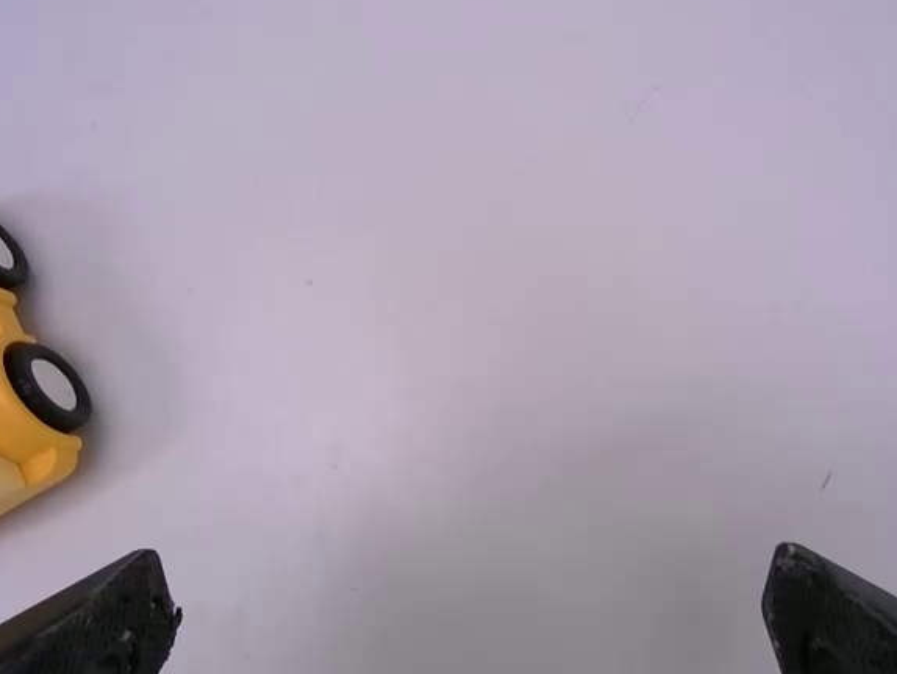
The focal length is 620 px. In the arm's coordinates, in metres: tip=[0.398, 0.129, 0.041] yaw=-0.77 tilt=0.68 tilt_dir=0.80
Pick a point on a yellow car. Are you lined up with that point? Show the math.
Yellow car: at (27, 401)
Going straight down, the gripper lands at: (469, 544)
Gap right in the picture ≈ -0.110 m
Gap up in the picture ≈ 0.038 m
Picture right, in the arm's axes = (cos(yaw), sin(yaw)) = (cos(-0.77), sin(-0.77)) = (0.718, -0.696)
Picture up, in the arm's axes = (-sin(yaw), cos(yaw)) = (0.696, 0.718)
Move = gap right · picture right + gap up · picture up = -0.110 · (0.718, -0.696) + 0.038 · (0.696, 0.718) = (-0.053, 0.104) m
Target = tip + move = (0.398, 0.129) + (-0.053, 0.104) = (0.345, 0.233) m
Length of the move = √((-0.053)² + 0.104²) = 0.117 m
Lined up (within 0.02 m)? 0.117 ≥ 0.02, so no
